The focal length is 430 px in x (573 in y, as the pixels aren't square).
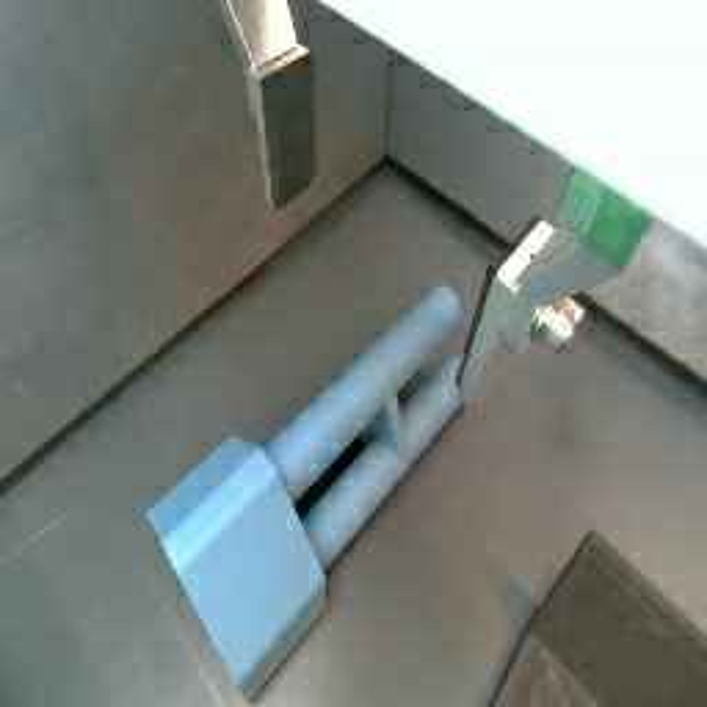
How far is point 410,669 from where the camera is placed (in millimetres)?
177

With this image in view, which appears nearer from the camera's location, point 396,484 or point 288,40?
point 288,40

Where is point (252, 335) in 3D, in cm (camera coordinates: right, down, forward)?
(-5.5, -0.9, 25.6)

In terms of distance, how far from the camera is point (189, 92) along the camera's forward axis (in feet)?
0.80

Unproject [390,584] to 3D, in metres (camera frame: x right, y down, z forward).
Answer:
(0.020, 0.076, 0.192)

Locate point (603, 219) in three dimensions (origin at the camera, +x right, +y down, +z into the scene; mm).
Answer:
(54, -22, 91)

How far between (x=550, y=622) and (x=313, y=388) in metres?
0.14

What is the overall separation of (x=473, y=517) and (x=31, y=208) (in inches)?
9.47

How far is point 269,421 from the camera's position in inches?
9.04

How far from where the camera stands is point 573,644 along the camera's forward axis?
169 millimetres

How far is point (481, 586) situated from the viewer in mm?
192

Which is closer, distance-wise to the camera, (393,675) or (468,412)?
(393,675)

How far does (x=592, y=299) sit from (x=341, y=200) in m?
0.17

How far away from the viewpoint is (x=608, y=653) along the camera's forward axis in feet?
0.53

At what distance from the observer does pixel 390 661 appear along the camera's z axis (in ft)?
0.58

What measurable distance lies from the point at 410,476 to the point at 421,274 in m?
0.11

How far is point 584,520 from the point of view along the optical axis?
0.21m

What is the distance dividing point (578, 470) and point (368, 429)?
0.11 m

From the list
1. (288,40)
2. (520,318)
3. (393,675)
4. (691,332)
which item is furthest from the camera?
(691,332)

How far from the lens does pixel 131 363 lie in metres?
0.23

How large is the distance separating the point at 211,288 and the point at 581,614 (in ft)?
0.72

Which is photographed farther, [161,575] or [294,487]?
[161,575]

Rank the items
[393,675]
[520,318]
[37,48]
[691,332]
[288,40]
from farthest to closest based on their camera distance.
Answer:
[691,332] → [37,48] → [393,675] → [288,40] → [520,318]
